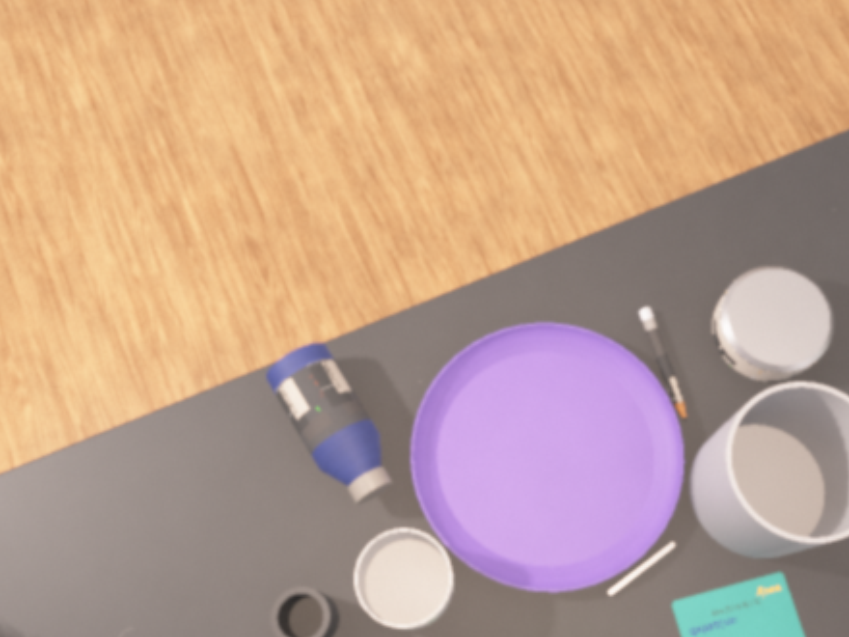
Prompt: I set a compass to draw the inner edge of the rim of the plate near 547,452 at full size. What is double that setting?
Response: 8 in.

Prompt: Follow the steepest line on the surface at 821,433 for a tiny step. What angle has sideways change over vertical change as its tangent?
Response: 0°.

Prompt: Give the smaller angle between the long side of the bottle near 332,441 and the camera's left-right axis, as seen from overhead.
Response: 59°.

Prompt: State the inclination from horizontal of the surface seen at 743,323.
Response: 0°.

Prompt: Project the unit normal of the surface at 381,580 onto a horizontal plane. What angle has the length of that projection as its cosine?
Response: 90°.

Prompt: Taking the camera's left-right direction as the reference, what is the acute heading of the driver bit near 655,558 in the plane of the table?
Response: 35°.

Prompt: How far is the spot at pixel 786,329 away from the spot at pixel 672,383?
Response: 4 in.

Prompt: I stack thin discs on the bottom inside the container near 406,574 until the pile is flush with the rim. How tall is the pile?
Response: 2 in.

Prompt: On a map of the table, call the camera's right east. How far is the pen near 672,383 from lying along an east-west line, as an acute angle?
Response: 74°.

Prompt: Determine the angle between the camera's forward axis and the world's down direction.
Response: 20°.

